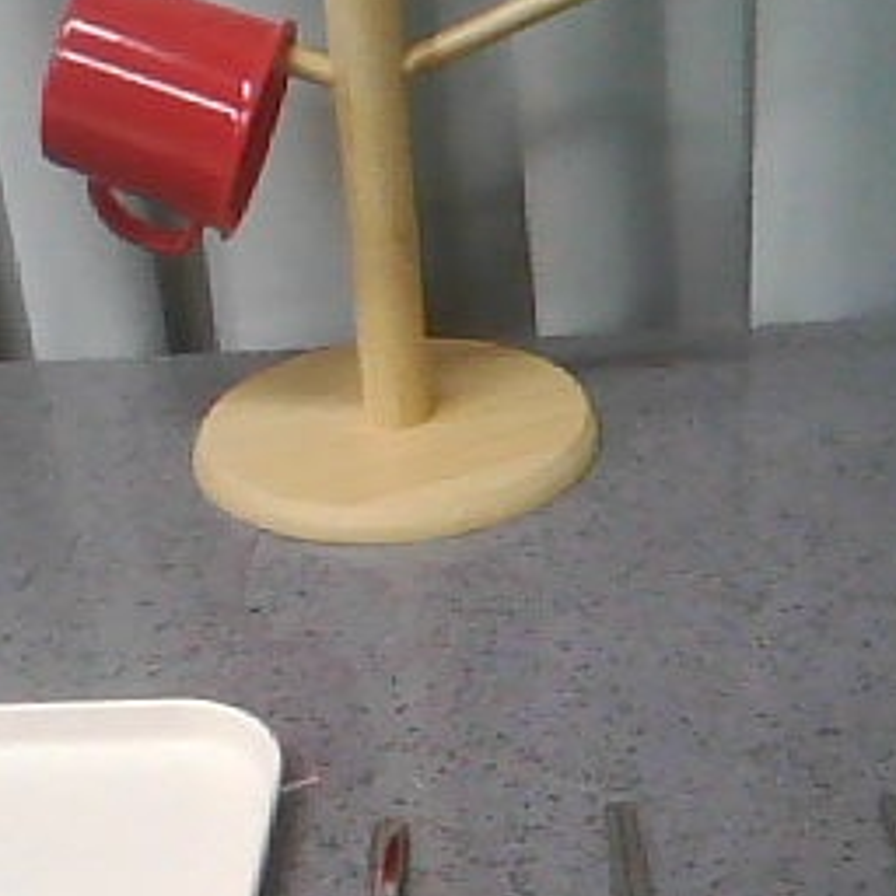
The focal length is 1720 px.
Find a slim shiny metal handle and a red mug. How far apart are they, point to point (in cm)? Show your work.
Slim shiny metal handle: pixel (390, 841), depth ~ 44.7 cm
Red mug: pixel (166, 85), depth ~ 55.0 cm
Gap across the image ~ 23.8 cm
Depth gap = 55.0 - 44.7 = 10.3 cm
Distance = sqrt(gap across the image**2 + depth gap**2) = sqrt(23.8**2 + 10.3**2) = 25.9 cm
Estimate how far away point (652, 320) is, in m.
0.729
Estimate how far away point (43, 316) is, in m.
0.741
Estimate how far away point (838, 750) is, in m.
0.467
